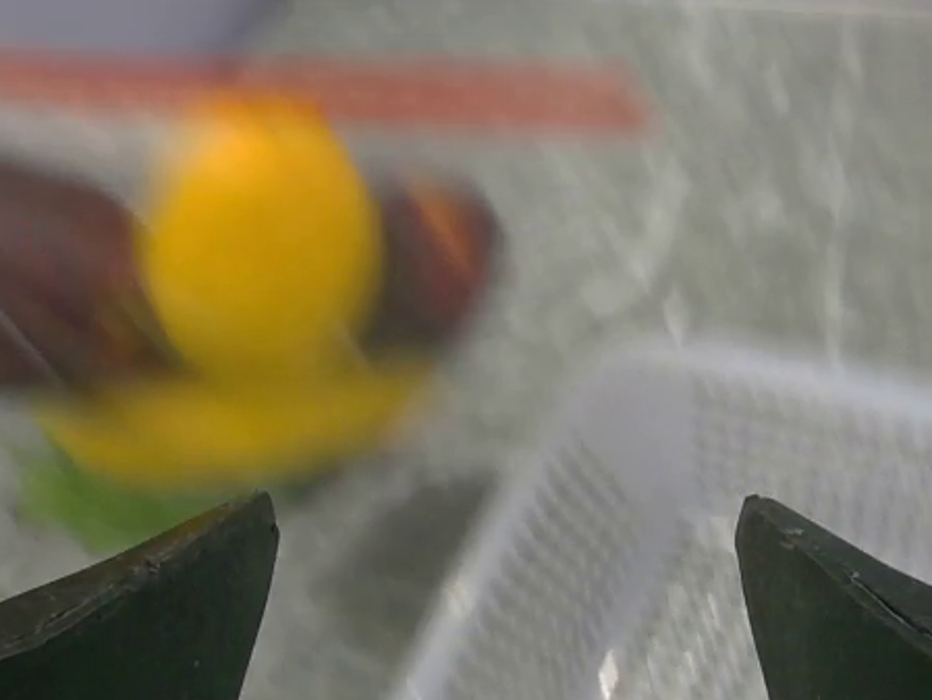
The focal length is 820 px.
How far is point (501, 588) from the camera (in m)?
0.325
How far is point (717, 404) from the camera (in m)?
0.347
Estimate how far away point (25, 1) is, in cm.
63.9
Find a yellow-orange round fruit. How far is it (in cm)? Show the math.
Position in the image: (258, 252)
Opposite edges: (140, 252), (377, 226)
Span in the image = √((377 - 140)² + (252 - 226)²) = 238 px
Actual span ≈ 7.2 cm
Distance from the camera = focal length · actual span / span in the image = 820 · 7.2 / 238 = 24.8 cm
